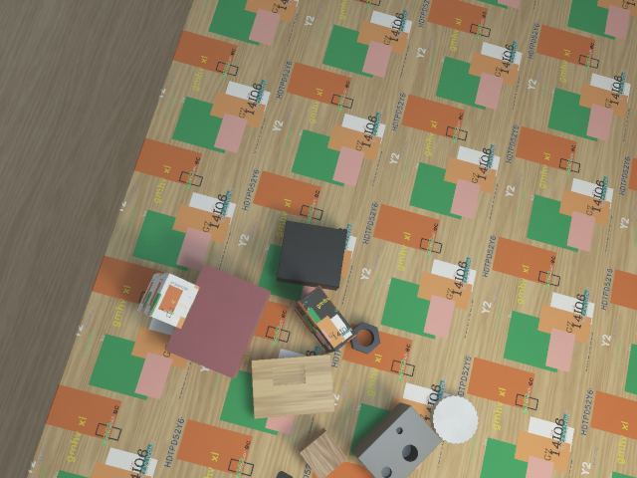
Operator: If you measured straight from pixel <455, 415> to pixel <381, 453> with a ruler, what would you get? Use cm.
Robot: 10.8cm
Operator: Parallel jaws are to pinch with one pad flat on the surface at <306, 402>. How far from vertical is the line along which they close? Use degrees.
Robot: 0 degrees
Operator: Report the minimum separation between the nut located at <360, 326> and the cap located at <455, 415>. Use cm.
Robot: 9.4cm
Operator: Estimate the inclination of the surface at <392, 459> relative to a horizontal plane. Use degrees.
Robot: 0 degrees
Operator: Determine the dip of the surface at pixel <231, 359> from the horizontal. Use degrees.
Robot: 0 degrees
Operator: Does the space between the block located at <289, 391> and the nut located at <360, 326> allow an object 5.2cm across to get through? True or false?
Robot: False
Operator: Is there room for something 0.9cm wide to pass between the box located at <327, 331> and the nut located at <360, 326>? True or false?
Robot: False
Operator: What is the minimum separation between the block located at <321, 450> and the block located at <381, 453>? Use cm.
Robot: 0.9cm
